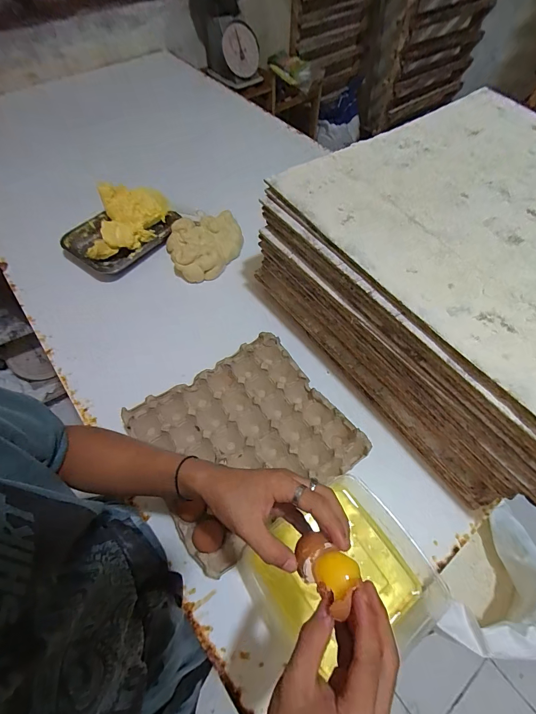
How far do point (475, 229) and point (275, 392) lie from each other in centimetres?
40.8

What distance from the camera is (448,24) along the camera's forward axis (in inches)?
67.88

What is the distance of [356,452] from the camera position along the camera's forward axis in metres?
0.529

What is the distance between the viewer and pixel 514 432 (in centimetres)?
37.6

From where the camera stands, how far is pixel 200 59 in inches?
68.50

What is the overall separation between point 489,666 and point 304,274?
1353 millimetres

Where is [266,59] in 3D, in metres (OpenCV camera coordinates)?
(-0.013, -1.719, 1.914)

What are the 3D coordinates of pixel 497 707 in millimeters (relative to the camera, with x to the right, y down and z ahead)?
(681, 1041, 943)

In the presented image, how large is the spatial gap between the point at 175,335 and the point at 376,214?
1.170 metres

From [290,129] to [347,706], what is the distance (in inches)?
55.67

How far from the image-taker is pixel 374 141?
2.060 ft

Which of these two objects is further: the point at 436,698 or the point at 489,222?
the point at 436,698

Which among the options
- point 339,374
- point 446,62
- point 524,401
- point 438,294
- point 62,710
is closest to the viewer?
point 62,710

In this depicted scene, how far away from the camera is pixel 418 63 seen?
5.457ft

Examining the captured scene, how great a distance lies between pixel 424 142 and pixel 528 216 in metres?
0.240

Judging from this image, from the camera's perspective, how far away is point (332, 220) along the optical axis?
1.658 feet

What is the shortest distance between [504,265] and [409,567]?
1.488ft

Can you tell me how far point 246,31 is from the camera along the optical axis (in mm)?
1434

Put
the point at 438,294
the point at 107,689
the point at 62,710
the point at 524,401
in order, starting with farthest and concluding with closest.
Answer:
the point at 438,294 → the point at 524,401 → the point at 107,689 → the point at 62,710

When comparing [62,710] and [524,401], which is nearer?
[62,710]

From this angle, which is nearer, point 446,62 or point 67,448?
point 67,448

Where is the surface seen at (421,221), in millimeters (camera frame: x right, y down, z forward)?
(239, -210, 512)

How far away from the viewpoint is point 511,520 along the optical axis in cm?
75.4
